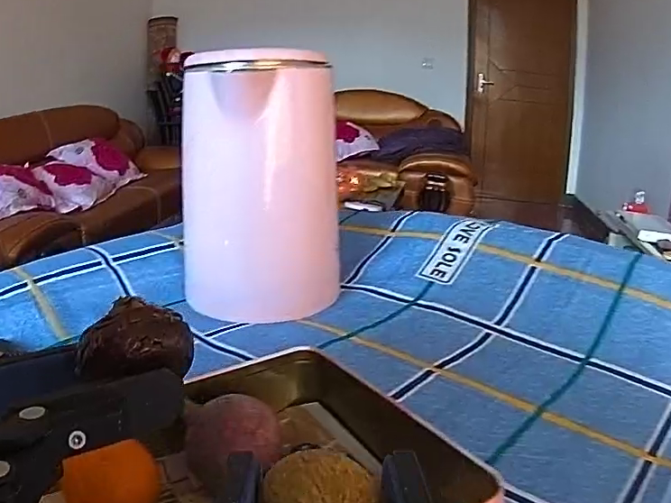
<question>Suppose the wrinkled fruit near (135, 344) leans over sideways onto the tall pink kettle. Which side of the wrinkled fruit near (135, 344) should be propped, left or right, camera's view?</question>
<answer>right</answer>
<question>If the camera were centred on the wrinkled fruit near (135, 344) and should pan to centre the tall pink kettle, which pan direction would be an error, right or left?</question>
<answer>left</answer>
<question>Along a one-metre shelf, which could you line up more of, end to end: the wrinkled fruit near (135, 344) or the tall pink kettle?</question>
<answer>the wrinkled fruit</answer>
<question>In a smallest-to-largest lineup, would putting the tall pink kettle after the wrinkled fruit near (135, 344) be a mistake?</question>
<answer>no</answer>
